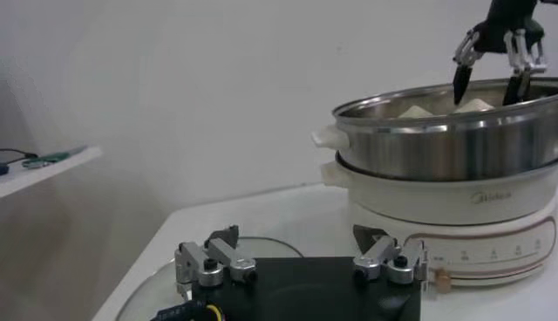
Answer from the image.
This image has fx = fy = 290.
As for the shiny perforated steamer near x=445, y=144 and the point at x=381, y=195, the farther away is the point at x=381, y=195.
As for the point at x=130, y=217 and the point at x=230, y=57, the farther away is the point at x=130, y=217.
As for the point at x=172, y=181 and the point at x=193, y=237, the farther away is the point at x=172, y=181.
